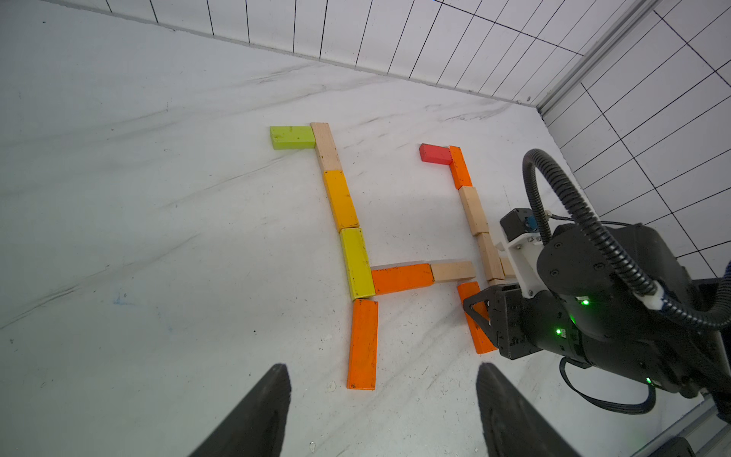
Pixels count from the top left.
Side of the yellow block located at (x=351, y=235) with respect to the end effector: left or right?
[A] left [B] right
A

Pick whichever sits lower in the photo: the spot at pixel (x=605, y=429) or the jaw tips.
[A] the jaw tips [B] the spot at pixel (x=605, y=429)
B

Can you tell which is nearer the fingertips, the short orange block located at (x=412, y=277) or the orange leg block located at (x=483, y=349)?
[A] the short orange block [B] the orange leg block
A

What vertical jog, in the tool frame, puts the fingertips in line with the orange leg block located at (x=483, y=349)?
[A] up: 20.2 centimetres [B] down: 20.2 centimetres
B

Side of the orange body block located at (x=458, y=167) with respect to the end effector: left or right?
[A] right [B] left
A

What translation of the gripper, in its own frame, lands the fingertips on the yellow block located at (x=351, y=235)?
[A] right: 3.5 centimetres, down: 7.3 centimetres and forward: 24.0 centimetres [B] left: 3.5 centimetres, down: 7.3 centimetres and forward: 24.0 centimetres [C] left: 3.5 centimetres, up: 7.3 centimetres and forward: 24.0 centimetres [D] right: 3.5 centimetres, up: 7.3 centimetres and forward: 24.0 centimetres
B

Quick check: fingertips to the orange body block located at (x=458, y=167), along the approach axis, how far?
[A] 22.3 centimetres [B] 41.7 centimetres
B

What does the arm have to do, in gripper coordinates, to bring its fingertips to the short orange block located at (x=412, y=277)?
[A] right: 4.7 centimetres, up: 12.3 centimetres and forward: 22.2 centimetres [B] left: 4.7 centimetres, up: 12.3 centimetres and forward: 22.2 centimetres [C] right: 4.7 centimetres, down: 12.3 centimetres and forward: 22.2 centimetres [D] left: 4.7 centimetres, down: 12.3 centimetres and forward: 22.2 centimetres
C

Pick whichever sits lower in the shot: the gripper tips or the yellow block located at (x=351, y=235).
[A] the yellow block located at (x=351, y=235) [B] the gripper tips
B

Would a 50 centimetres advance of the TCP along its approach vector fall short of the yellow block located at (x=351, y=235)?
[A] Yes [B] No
B

